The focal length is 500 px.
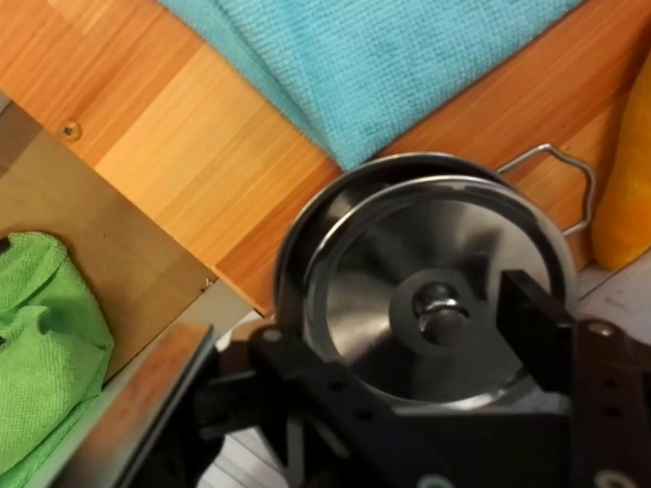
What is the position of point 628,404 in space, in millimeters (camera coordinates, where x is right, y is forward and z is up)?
(58, 95, -31)

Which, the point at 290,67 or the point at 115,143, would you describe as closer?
the point at 290,67

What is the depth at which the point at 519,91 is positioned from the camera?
0.639 ft

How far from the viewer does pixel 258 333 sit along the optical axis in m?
0.12

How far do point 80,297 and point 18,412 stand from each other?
7.0 centimetres

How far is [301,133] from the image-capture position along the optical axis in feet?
0.64

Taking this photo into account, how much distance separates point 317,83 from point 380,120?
0.03 m

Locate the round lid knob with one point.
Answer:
(445,319)

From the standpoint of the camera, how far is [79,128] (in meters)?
0.19

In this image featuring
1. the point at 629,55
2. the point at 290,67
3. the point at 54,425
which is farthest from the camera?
the point at 54,425

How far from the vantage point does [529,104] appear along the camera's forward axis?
197 mm

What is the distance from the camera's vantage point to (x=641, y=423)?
91 millimetres

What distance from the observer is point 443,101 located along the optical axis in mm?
181

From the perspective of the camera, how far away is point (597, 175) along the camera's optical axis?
0.21 m

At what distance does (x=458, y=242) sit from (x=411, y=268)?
0.060 feet

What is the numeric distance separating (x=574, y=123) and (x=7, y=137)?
280mm

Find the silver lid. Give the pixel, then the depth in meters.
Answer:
(371, 285), 0.174 meters

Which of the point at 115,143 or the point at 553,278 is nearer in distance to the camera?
the point at 553,278

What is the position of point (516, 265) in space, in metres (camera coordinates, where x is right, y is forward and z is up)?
(0.066, 0.172, -0.007)
